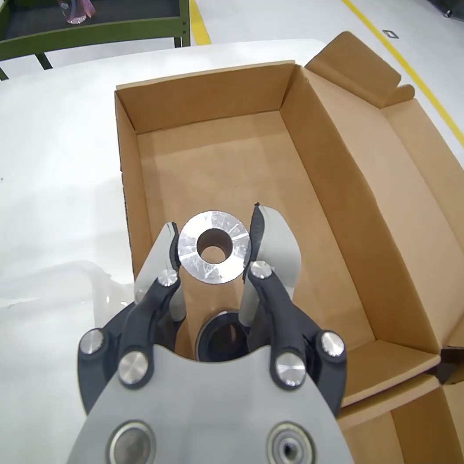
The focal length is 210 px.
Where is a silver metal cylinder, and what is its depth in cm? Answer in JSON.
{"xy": [235, 242], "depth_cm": 11.4}
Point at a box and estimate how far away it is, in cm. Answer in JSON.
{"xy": [403, 251], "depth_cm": 16.3}
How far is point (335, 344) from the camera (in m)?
0.068
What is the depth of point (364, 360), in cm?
16.9
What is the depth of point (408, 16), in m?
1.503
